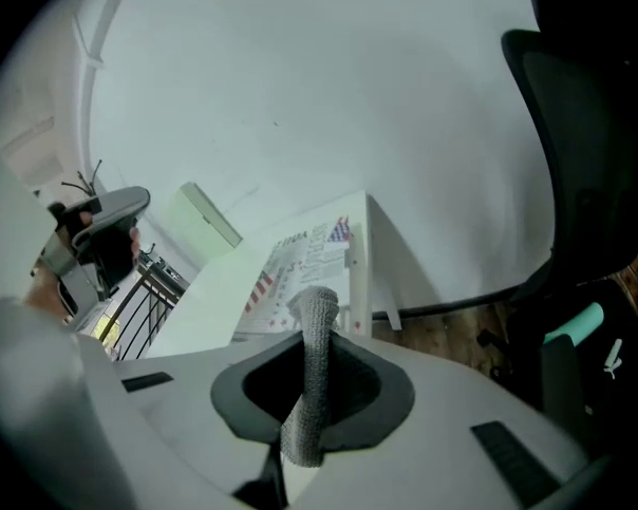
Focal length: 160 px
**Out of the spot at x=323, y=210 and the grey knitted cloth at x=308, y=374, which is closer in?**
the grey knitted cloth at x=308, y=374

**Say whether the book at x=300, y=269 sits closer to the lens than the spot at x=386, y=390 does. (yes/no)**
no

**From the camera, how far is the spot at x=318, y=317?**
95 millimetres

**Let me know the depth of the spot at x=357, y=108.**
277 millimetres

**what depth is the spot at x=244, y=192 at**
495 millimetres

**Need depth of the spot at x=395, y=180 from the camera.**
368 millimetres

